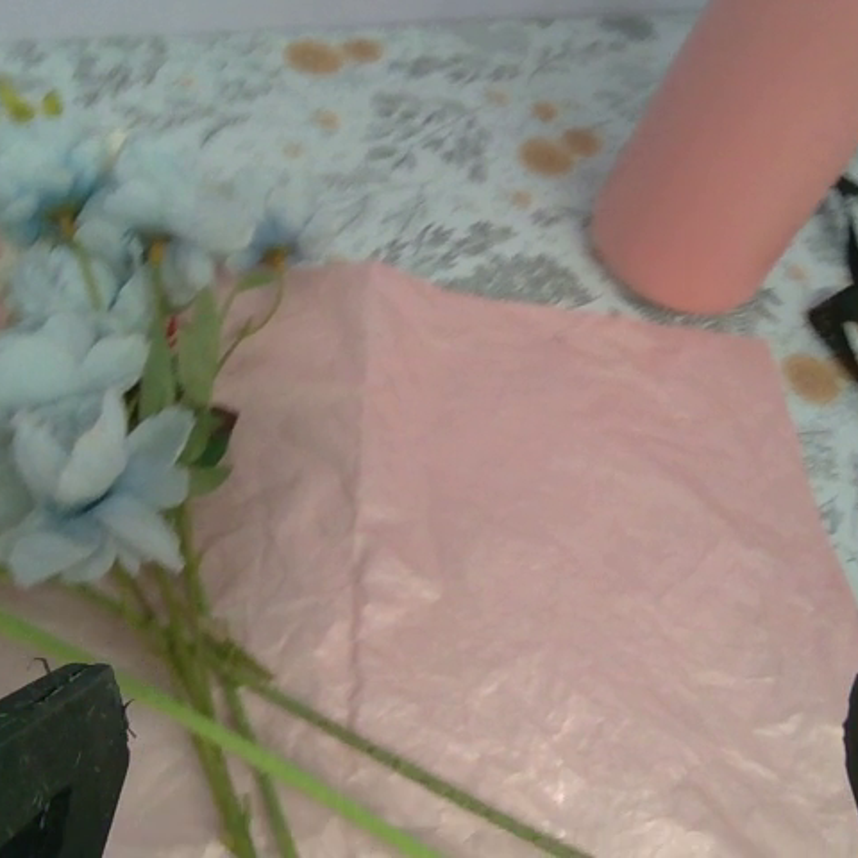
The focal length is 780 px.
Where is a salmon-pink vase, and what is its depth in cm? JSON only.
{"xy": [794, 67], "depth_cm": 36.4}
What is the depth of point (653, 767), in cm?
34.1
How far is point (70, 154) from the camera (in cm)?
31.4
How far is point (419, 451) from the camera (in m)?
0.396
